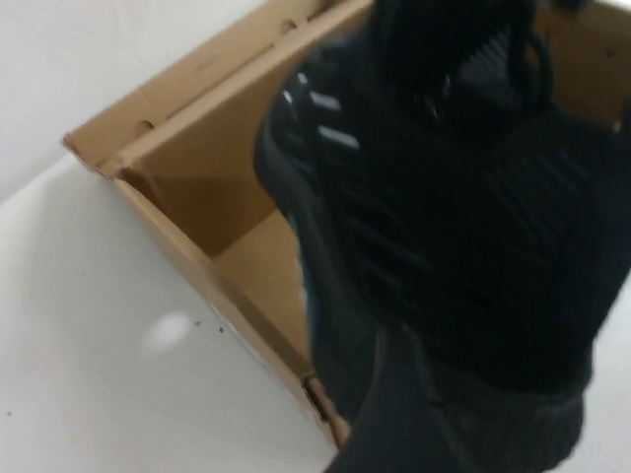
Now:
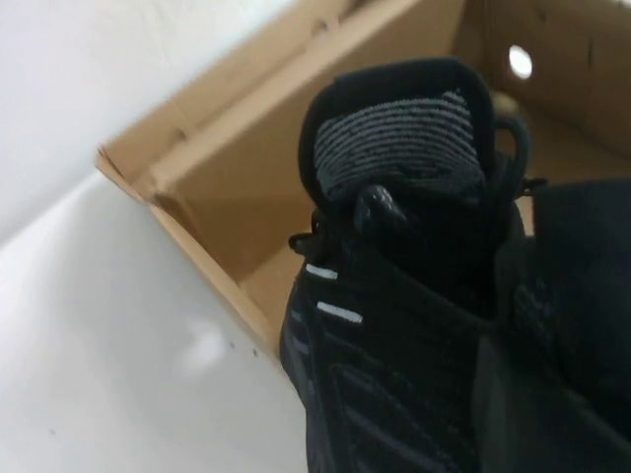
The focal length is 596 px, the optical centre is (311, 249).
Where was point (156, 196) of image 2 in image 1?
[121, 171]
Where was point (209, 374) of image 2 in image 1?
[173, 355]
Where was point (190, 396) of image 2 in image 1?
[154, 376]
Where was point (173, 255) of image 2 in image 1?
[138, 242]
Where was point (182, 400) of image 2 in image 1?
[146, 380]
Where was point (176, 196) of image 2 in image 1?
[143, 172]
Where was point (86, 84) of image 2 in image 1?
[53, 73]
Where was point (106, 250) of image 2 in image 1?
[70, 238]
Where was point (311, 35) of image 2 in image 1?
[280, 35]
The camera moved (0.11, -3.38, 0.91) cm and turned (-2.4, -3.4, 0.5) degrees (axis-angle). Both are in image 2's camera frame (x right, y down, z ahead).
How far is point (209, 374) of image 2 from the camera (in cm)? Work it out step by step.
Match in image 1: (173, 355)
Lens distortion: small
With the camera's turn undone = (173, 355) rotated by (2.4, 3.4, -0.5) degrees = (211, 329)
Disparity in y = 329 - 374 = -45 px
Pixels from centre = 329 - 249 = 80 px
Depth = (focal length * move down - pixels from centre * move ahead) / disparity = (596 * (-3.38) - 80 * 0.91) / (-45) = (-2014.48 - 72.8) / (-45) = -2087.28 / (-45) = 46.4 cm
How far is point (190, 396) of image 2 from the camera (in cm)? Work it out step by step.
Match in image 1: (154, 376)
Lens distortion: small
With the camera's turn undone = (154, 376) rotated by (2.4, 3.4, -0.5) degrees = (193, 350)
Disparity in y = 350 - 396 = -46 px
Pixels from centre = 350 - 249 = 101 px
Depth = (focal length * move down - pixels from centre * move ahead) / disparity = (596 * (-3.38) - 101 * 0.91) / (-46) = (-2014.48 - 91.91) / (-46) = -2106.39 / (-46) = 45.8 cm
